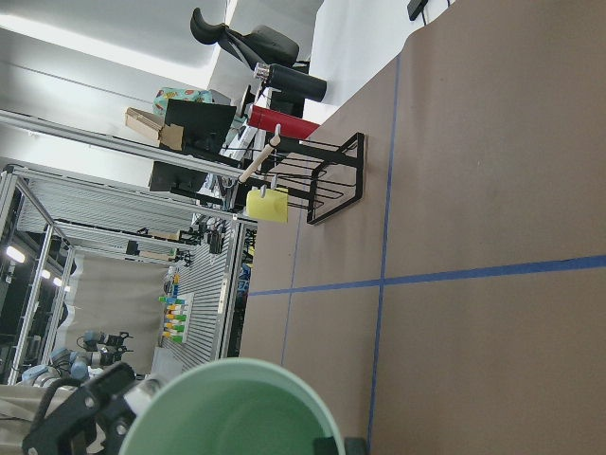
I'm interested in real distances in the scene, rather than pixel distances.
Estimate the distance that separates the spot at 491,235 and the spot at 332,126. roughly 58.0 cm
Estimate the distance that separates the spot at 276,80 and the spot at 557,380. roughly 116.9 cm
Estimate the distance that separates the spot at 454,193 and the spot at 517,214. roughly 10.8 cm
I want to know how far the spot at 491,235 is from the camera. roughly 48.4 cm
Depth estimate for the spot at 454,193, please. roughly 55.5 cm
